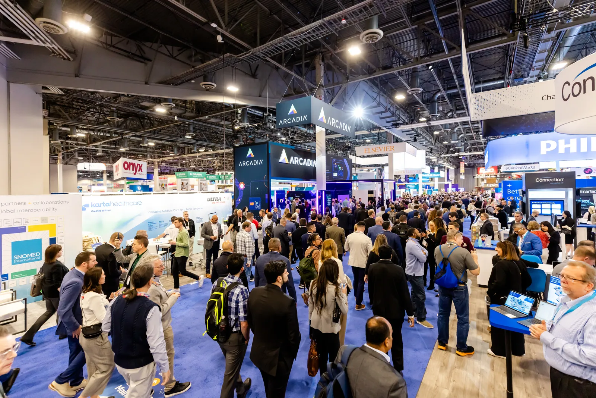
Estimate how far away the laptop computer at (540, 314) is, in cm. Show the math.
Edge pixels: (527, 327), (553, 304)
Real span: about 30.6 cm
Apparent span = sqrt((553 - 527)^2 + (327 - 304)^2) = 35 px
Focal length: about 270 px
Depth = focal length * real span / apparent span = 270 * 30.6 / 35 = 236.1 cm
